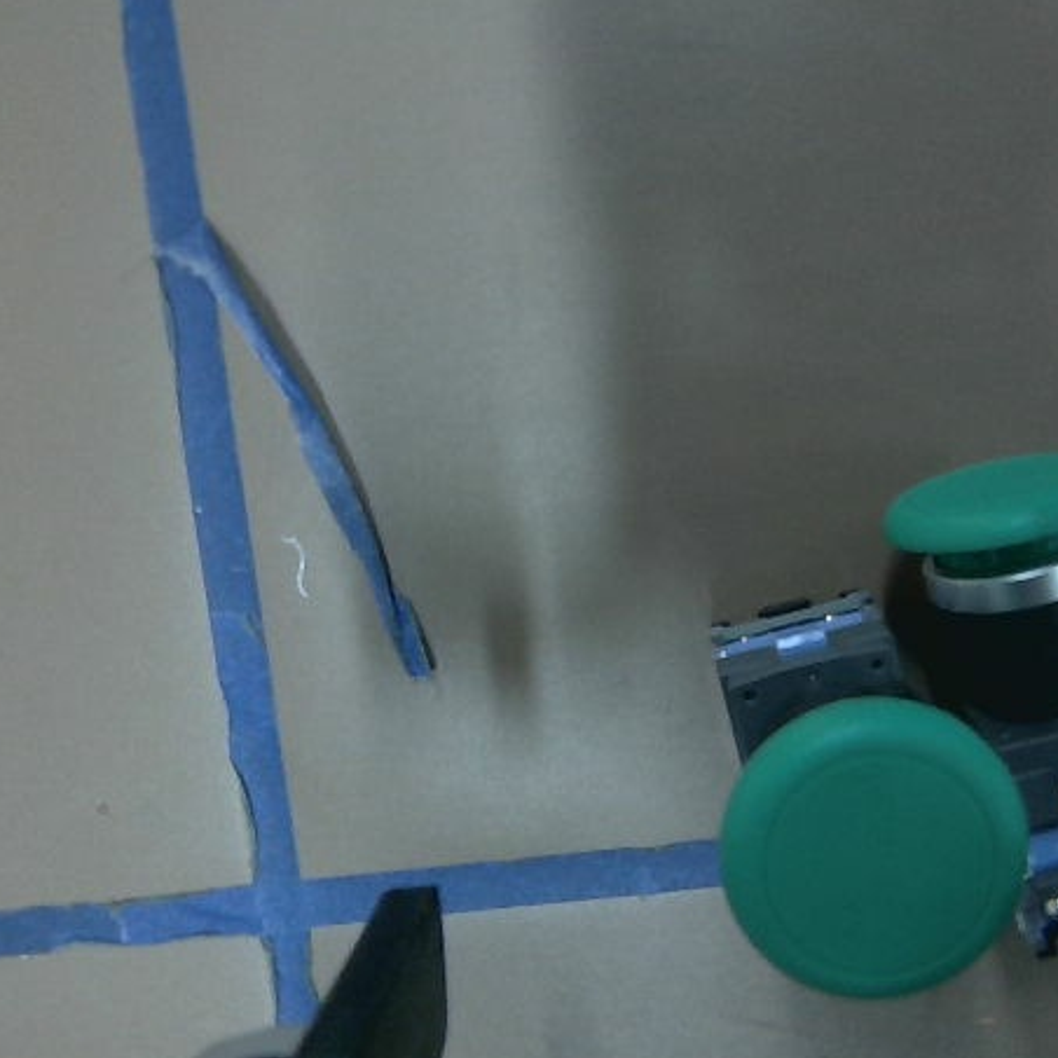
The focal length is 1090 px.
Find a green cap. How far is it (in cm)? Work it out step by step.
Position in the image: (874, 834)
Edges: (722, 847), (1026, 847)
Apparent size = 1026 - 722 = 304 px
Real size ~ 3.7 cm
Distance from the camera = focal length * real size / apparent size = 1090 * 3.7 / 304 = 13.3 cm
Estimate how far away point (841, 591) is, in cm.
20.7
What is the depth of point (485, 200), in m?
0.198
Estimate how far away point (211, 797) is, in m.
0.210
